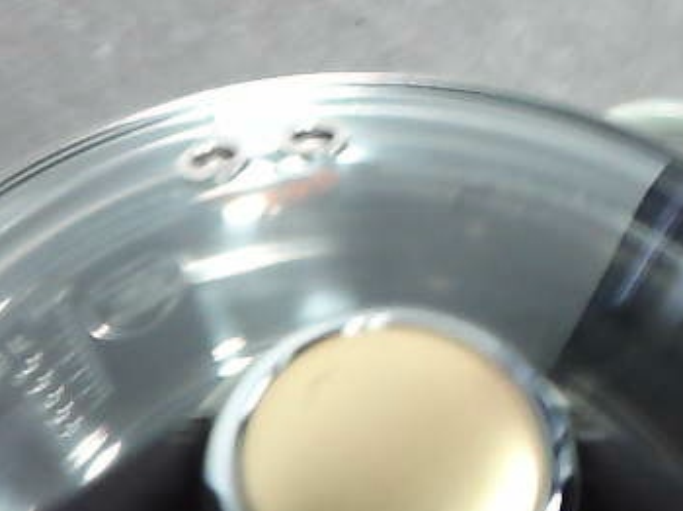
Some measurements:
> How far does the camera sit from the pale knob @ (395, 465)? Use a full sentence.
The pale knob @ (395, 465) is at a depth of 9.9 cm.
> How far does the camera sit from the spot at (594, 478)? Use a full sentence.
The spot at (594, 478) is at a depth of 10.9 cm.
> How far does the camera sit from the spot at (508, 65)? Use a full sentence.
The spot at (508, 65) is at a depth of 41.7 cm.
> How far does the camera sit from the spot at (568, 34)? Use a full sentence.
The spot at (568, 34) is at a depth of 42.8 cm.
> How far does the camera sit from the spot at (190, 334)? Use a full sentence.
The spot at (190, 334) is at a depth of 17.5 cm.
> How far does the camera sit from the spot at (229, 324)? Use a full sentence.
The spot at (229, 324) is at a depth of 17.7 cm.
